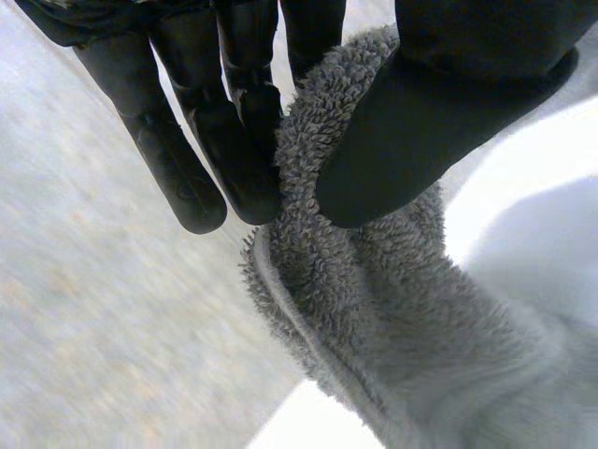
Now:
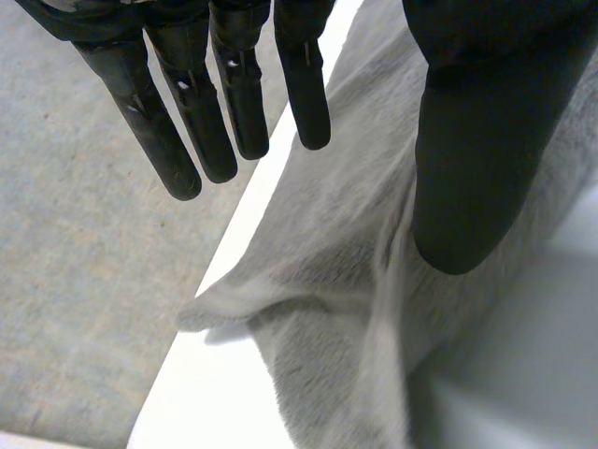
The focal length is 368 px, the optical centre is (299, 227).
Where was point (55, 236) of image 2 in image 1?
[120, 382]
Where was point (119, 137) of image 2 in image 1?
[209, 303]
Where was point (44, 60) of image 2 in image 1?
[176, 226]
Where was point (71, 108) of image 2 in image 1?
[180, 270]
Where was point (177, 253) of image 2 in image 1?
[220, 430]
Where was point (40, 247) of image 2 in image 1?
[103, 390]
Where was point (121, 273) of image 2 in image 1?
[161, 436]
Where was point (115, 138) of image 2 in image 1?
[206, 304]
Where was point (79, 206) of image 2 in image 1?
[152, 359]
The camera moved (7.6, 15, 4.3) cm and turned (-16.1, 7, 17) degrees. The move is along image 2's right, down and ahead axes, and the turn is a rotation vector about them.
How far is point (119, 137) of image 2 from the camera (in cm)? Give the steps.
Match in image 1: (209, 303)
Lens distortion: small
Without the rotation = (209, 303) rotated by (16.1, -7, -17) degrees = (175, 230)
Shift in y = 230 - 137 = 93 px
Pixels from centre = 230 - 227 = 3 px
Depth = (focal length · move down - pixels from centre · move ahead) / shift = (368 · 15 - 3 · 4.3) / 93 = (5520 - 12.9) / 93 = 5507.1 / 93 = 59.2 cm
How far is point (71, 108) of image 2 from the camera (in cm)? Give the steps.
Match in image 1: (180, 270)
Lens distortion: small
Without the rotation = (180, 270) rotated by (16.1, -7, -17) degrees = (133, 208)
Shift in y = 208 - 108 = 100 px
Pixels from centre = 208 - 227 = -19 px
Depth = (focal length · move down - pixels from centre · move ahead) / shift = (368 · 15 - (-19) · 4.3) / 100 = (5520 - (-81.7)) / 100 = 5601.7 / 100 = 56.0 cm
